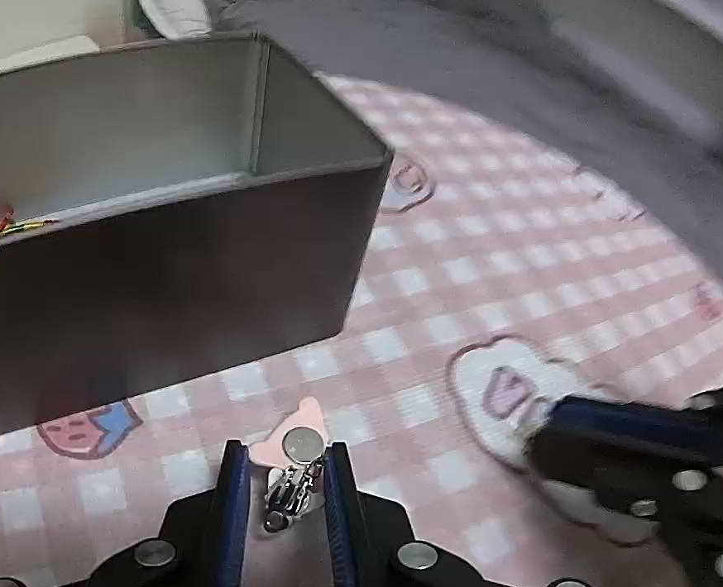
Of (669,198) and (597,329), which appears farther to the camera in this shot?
(669,198)

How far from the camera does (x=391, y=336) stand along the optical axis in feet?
0.565

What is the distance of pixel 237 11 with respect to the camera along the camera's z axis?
92.2 centimetres

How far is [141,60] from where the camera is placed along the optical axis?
0.498ft

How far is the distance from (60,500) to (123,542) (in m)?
0.021

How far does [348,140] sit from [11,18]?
1283 mm

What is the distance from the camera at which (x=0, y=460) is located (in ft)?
0.361

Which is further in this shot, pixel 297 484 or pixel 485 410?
pixel 485 410

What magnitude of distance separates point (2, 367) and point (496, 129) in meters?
0.298

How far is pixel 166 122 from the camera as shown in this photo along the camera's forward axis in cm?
17.6

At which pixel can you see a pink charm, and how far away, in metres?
(297,445), 0.132 metres

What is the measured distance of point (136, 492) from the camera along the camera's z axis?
11.6 centimetres

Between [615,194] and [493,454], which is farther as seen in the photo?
[615,194]

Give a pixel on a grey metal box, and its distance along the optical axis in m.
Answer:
(86, 234), 0.089 m

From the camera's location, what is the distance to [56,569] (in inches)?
3.78

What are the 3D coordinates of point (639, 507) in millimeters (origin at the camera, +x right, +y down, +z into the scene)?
(72, 51, 107)

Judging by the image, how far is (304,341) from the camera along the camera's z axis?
6.29 inches

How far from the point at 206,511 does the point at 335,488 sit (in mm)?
26

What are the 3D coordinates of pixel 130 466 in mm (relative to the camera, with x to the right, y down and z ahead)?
(-61, 46, 121)
